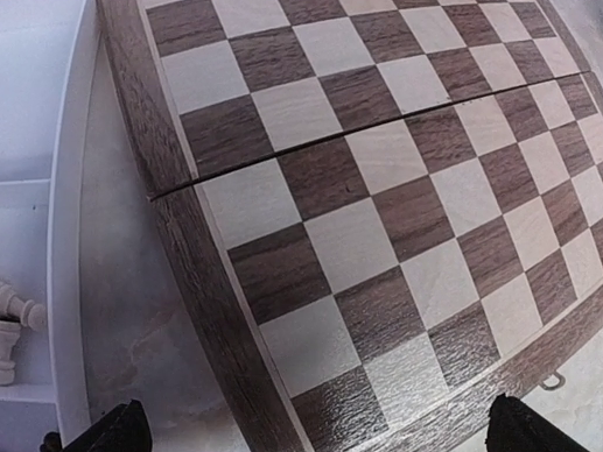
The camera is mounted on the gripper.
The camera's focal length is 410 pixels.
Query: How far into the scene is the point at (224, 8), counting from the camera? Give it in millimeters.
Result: 174 millimetres, roughly.
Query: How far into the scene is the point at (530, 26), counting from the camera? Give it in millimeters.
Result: 220 millimetres, roughly.
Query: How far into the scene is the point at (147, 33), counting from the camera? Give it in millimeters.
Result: 164 millimetres, roughly.
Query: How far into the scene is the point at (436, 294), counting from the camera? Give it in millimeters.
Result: 164 millimetres, roughly.
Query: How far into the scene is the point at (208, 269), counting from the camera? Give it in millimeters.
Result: 148 millimetres, roughly.
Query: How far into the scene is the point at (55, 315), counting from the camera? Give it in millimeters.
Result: 123 millimetres, roughly.
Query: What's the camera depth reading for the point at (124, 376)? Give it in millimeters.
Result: The camera is 154 millimetres from the point at (124, 376).
